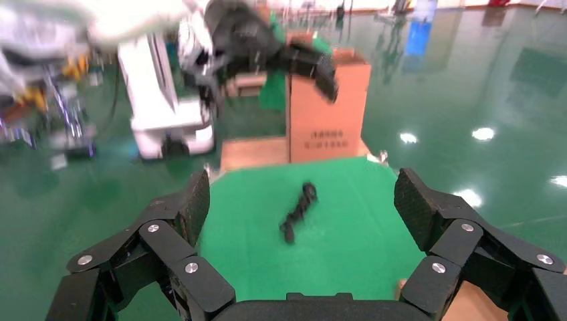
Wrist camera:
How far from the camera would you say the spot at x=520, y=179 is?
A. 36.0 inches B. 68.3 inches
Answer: B.
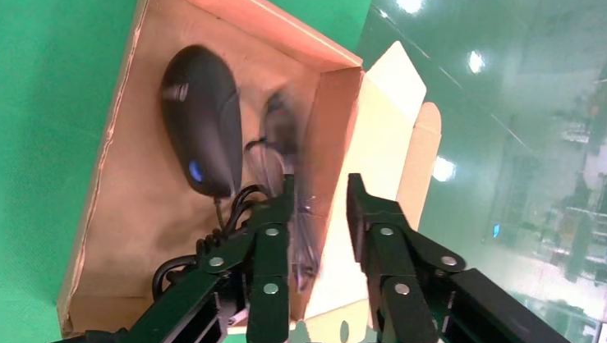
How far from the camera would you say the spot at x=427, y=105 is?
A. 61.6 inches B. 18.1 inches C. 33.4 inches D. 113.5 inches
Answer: B.
